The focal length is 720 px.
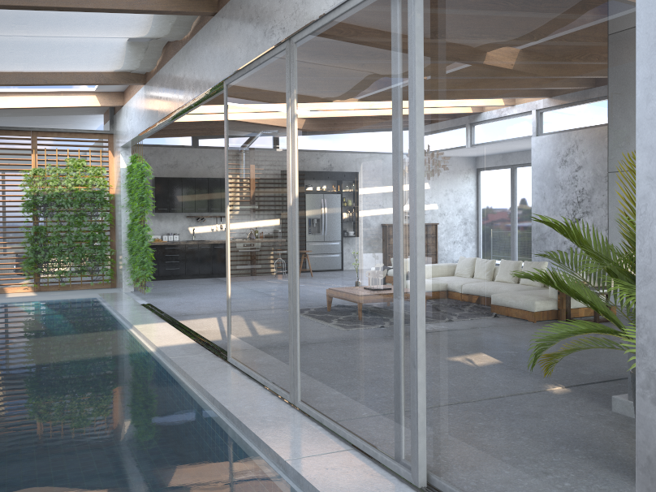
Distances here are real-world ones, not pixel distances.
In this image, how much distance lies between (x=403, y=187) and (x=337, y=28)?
4.37 feet

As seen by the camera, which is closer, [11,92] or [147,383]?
[147,383]

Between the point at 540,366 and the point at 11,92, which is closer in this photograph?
the point at 540,366

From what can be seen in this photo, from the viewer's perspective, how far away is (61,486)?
161 inches

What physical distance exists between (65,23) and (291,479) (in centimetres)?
568

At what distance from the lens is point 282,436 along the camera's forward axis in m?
4.70

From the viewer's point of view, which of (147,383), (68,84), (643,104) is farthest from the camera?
(68,84)

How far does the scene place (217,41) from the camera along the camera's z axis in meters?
7.11

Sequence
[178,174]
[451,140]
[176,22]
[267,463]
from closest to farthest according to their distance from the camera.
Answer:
1. [451,140]
2. [267,463]
3. [176,22]
4. [178,174]

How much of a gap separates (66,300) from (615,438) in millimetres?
11902

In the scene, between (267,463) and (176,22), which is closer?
(267,463)

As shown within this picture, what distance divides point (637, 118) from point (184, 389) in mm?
4843

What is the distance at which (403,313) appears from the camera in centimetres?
385

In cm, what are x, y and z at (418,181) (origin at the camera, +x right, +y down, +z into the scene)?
(47, -33, 367)

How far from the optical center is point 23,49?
9.07m

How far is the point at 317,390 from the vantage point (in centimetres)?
501

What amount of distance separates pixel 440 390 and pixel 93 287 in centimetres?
1205

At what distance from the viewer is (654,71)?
2.26m

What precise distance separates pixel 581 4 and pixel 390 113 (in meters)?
1.40

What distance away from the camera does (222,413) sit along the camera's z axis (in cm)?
549

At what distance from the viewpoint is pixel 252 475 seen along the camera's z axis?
4.18 m

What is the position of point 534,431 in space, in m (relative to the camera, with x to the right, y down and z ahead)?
(0.87, 0.78, 3.01)

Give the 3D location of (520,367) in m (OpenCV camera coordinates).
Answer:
(0.83, 0.52, 3.09)
